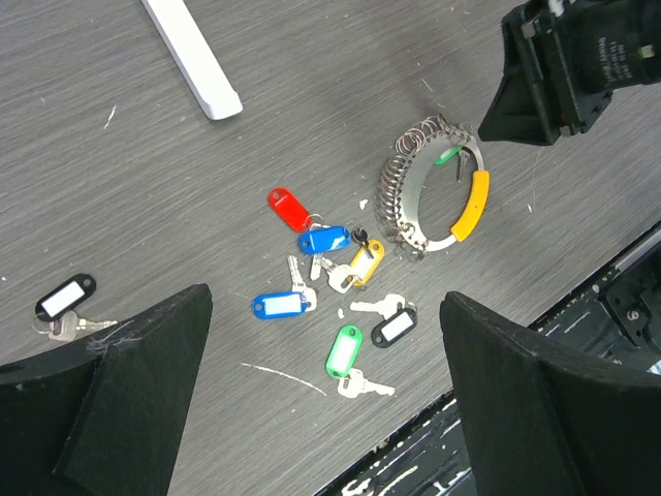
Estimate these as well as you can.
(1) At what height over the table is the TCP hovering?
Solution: 215 millimeters
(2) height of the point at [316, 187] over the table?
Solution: 0 millimeters
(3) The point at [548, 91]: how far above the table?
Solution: 134 millimeters
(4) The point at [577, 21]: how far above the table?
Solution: 166 millimeters
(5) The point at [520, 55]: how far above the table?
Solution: 140 millimeters
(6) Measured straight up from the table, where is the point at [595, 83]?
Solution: 158 millimeters
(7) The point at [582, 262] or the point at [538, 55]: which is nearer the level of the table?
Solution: The point at [582, 262]
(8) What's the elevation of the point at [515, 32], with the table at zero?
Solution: 149 millimeters
